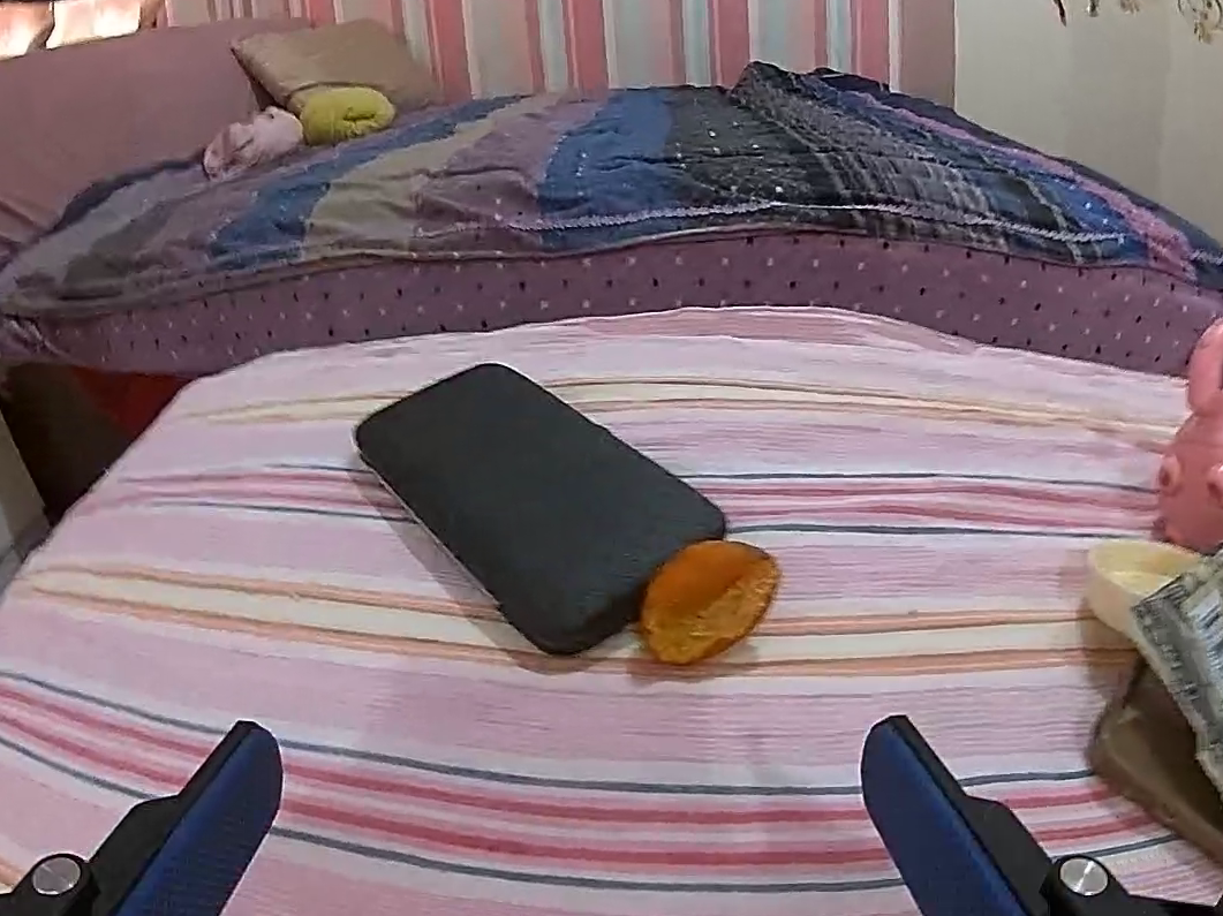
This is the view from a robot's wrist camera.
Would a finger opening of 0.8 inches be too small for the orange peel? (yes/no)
Yes.
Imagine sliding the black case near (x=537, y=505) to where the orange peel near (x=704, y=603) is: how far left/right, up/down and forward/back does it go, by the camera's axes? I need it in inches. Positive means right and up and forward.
(+2, -1, -2)
